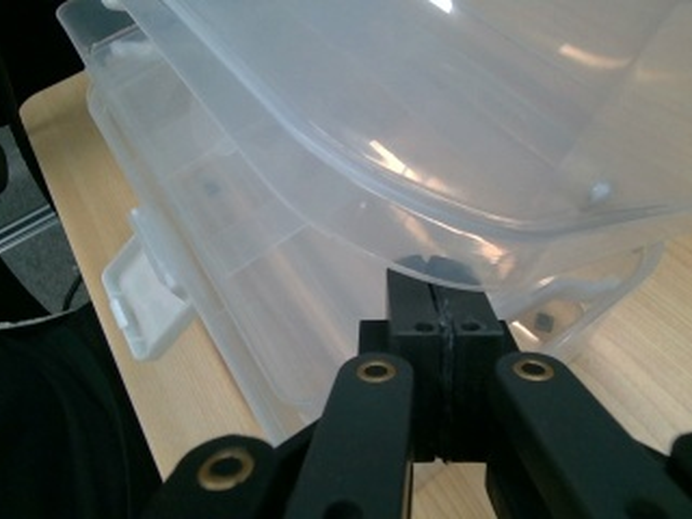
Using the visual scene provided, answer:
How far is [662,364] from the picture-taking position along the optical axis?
0.252 m

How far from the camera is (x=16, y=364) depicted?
1.149 ft

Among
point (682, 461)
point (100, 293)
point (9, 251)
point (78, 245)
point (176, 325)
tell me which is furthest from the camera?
point (9, 251)

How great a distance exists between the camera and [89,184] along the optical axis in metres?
0.429

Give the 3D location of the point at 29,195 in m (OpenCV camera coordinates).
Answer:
(-0.879, -0.178, 1.391)

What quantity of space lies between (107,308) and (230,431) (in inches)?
5.49

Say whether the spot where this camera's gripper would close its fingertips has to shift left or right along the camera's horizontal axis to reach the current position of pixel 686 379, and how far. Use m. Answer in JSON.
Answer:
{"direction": "right", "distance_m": 0.172}

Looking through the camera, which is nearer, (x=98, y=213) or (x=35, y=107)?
(x=98, y=213)

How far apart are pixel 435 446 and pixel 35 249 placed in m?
1.444

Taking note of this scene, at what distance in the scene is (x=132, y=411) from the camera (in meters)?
0.348

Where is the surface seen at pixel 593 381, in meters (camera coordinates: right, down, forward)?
(0.141, 0.070, 0.256)

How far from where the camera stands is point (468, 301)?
0.090m

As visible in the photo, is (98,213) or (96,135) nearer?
(98,213)

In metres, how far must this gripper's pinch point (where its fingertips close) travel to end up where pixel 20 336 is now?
0.400

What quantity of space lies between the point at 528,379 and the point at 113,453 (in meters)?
0.331

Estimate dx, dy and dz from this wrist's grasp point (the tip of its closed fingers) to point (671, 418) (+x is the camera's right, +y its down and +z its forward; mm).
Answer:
(156, 79, 126)

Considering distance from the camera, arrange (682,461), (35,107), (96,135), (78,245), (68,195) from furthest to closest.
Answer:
(35,107)
(96,135)
(68,195)
(78,245)
(682,461)

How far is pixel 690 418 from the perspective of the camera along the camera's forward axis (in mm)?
235

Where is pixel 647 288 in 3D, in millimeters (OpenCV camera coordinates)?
(189, 18, 277)

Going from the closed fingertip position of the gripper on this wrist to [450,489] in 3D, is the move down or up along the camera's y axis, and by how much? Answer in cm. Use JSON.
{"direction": "down", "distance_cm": 11.5}

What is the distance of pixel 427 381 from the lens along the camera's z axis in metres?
0.079

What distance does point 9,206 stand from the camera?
1381 mm

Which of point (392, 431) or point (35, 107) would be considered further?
point (35, 107)

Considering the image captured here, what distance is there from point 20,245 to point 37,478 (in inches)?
47.81

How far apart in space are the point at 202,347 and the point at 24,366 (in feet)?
0.451

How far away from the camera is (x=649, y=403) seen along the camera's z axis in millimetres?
243
